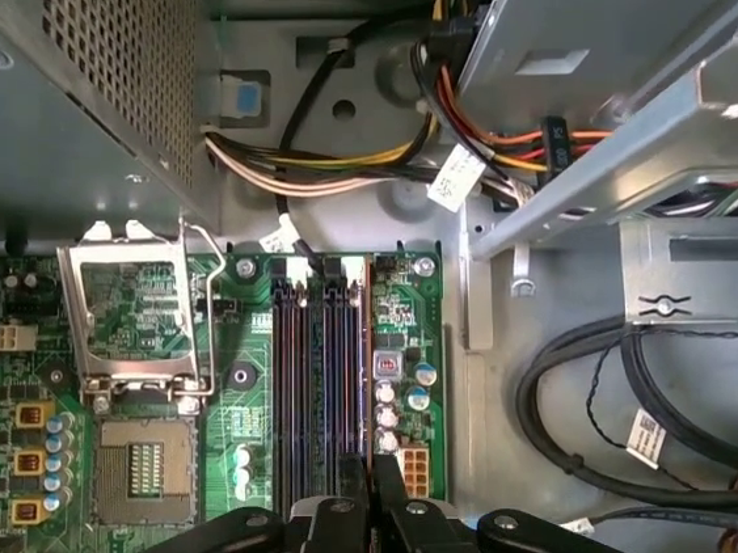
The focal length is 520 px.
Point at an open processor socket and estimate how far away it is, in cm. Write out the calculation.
Position in the image: (148, 469)
Edge pixels: (144, 421), (144, 523)
Span in pixels = 523 - 421 = 102 px
True span ≈ 4.0 cm
Depth = focal length · true span / span in pixels = 520 · 4.0 / 102 = 20.4 cm
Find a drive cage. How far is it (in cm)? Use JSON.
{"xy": [607, 68], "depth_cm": 16.0}
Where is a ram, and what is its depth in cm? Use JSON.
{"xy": [369, 358], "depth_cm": 20.1}
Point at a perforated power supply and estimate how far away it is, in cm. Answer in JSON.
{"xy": [57, 108], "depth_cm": 10.4}
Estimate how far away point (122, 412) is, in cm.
20.6
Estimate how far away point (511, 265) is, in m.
0.22
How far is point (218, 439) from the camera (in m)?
0.21
